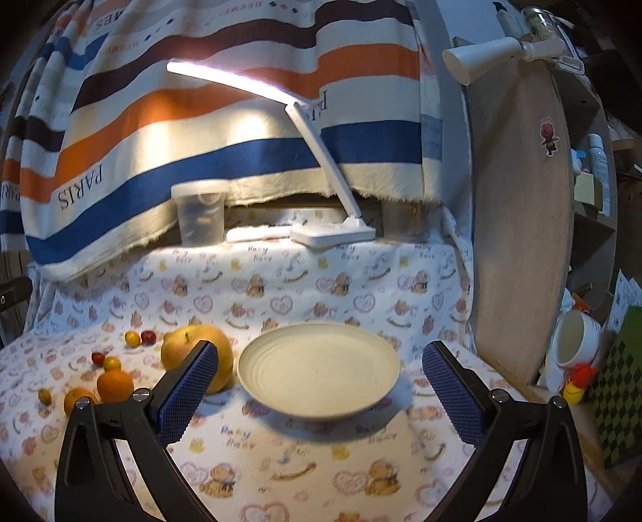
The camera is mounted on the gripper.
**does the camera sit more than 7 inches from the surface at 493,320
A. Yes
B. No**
A. Yes

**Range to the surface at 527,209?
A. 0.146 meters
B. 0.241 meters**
B. 0.241 meters

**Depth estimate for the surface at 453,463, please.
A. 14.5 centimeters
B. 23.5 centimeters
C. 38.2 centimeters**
A. 14.5 centimeters

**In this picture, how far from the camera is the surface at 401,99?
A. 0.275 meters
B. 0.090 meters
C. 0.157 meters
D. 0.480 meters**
A. 0.275 meters

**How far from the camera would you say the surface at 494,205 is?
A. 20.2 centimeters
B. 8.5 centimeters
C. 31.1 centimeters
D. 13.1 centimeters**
C. 31.1 centimeters

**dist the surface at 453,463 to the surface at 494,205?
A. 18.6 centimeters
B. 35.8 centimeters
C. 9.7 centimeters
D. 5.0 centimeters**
B. 35.8 centimeters

